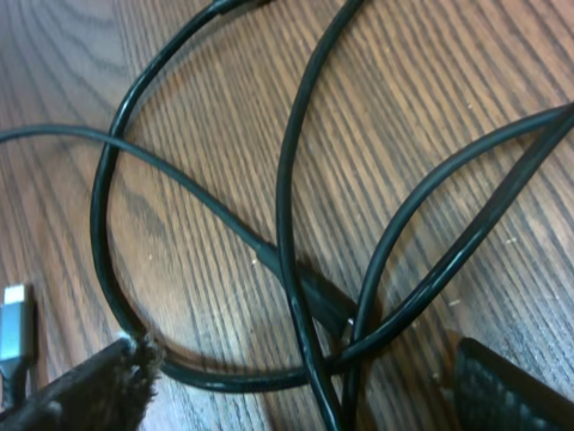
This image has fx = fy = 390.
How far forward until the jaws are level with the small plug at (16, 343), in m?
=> Close to 0.033m.
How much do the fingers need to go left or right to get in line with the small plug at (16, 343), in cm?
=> My estimate is 10.5cm to the left.
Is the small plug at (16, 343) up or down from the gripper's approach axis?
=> You'd move down.
